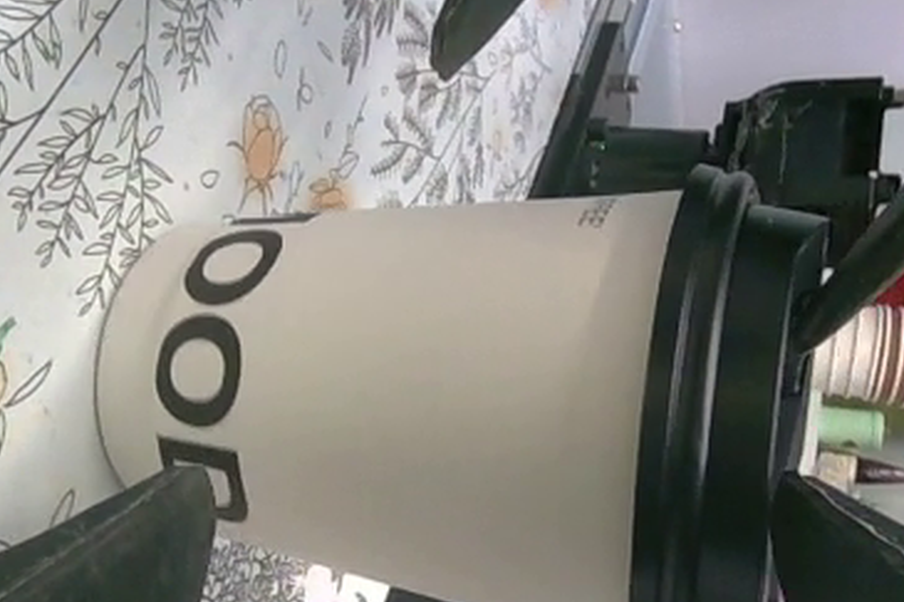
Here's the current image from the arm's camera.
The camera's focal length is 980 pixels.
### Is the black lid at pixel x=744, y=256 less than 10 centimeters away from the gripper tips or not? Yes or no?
yes

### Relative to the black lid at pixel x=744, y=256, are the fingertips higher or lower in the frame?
lower

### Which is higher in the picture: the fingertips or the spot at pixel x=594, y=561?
the fingertips

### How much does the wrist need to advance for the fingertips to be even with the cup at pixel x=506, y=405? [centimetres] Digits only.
0.7

